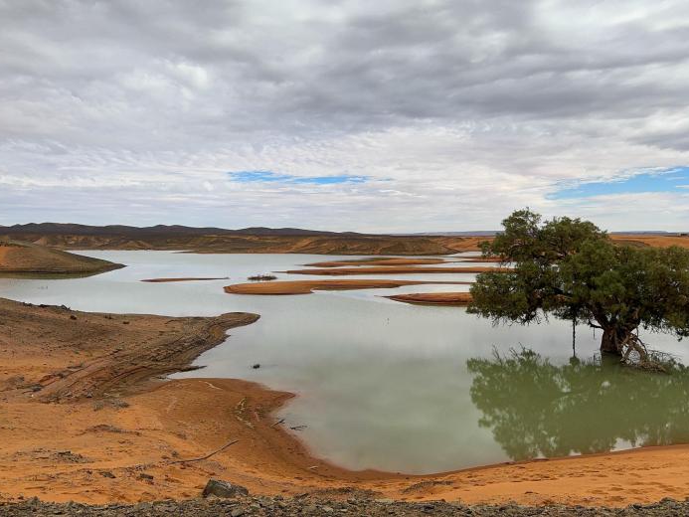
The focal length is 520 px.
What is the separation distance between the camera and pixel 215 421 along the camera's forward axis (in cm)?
1575

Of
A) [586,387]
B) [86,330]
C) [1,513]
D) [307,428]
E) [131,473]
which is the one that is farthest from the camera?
[86,330]

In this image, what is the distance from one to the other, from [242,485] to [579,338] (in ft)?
79.4

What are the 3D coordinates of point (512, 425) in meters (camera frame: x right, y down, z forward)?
(5.26, 5.23, 16.32)

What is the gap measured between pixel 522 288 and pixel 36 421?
21380mm

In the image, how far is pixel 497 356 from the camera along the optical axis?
81.9ft

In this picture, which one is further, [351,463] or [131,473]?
[351,463]

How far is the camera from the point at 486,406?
58.8ft

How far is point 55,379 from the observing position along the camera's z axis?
17866 mm

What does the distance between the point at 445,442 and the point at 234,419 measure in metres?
6.47

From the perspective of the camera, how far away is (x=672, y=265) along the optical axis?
75.0ft

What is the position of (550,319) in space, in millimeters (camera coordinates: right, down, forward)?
(14188, 4228, 35982)

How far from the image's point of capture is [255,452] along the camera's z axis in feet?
44.4

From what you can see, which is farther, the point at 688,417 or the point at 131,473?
the point at 688,417

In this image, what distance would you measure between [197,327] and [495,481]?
22021 mm

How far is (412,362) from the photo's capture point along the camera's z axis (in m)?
23.1

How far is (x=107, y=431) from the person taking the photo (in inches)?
517

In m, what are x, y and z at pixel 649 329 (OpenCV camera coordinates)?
(18.54, 4.33, 31.84)

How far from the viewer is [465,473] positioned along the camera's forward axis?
1206cm

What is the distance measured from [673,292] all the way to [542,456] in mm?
13147

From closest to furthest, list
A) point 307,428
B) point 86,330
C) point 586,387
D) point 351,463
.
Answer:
1. point 351,463
2. point 307,428
3. point 586,387
4. point 86,330

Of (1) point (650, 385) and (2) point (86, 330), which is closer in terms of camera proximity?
(1) point (650, 385)

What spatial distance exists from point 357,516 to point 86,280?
60.5 meters
